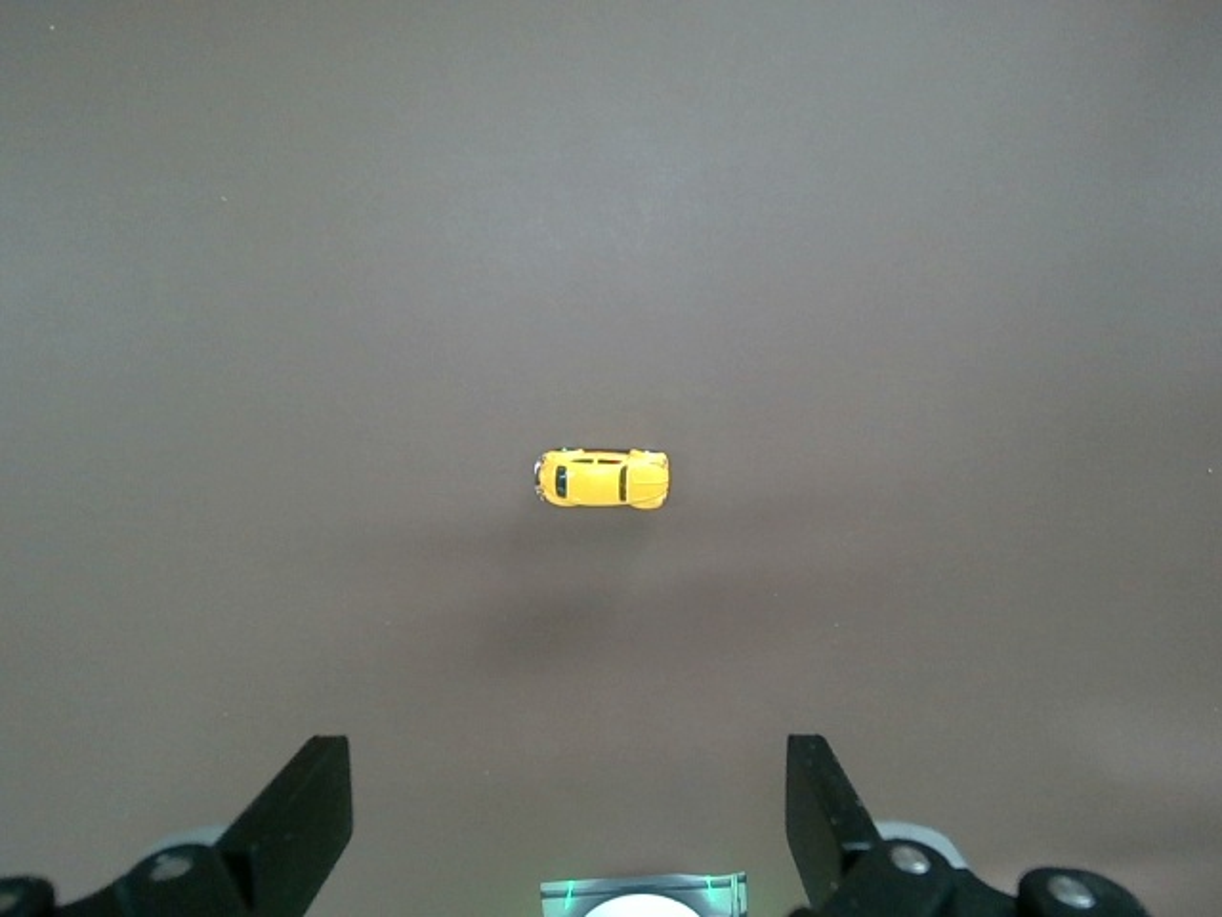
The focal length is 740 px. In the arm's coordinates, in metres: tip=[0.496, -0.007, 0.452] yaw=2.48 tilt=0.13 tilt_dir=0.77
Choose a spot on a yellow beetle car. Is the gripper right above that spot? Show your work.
Yellow beetle car: pixel (569, 476)
Spot straight below the gripper: (613, 420)
Gap right in the image ≈ -0.036 m
Gap up in the image ≈ -0.040 m
Image right, in the arm's axes = (cos(yaw), sin(yaw)) = (cos(2.48), sin(2.48)) = (-0.789, 0.614)
Image up, in the arm's axes = (-sin(yaw), cos(yaw)) = (-0.614, -0.789)
Move = gap right · image right + gap up · image up = -0.036 · (-0.789, 0.614) + (-0.040) · (-0.614, -0.789) = (0.053, 0.009) m
Target = tip + move = (0.496, -0.007) + (0.053, 0.009) = (0.549, 0.002) m
Distance to move = √(0.053² + 0.009²) = 0.054 m
Lined up (within 0.02 m)? 0.054 ≥ 0.02, so no
